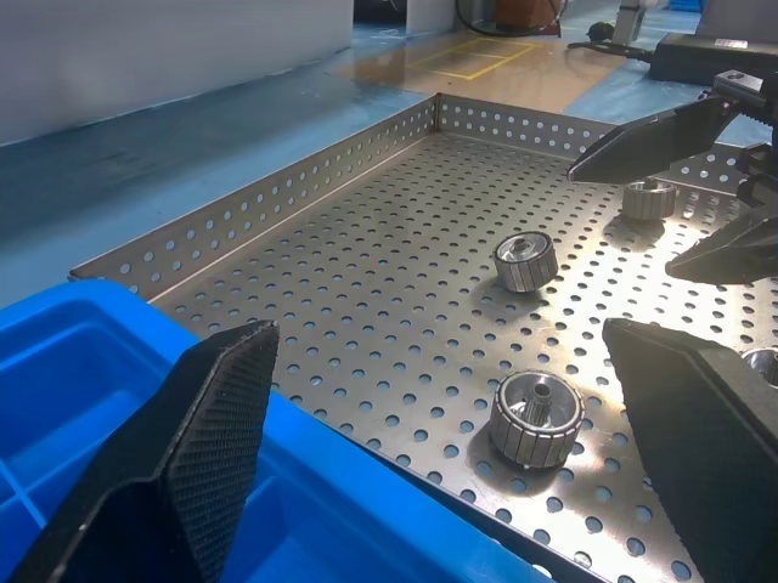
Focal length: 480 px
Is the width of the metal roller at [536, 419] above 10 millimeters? Yes.
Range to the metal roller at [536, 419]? 192 millimeters.
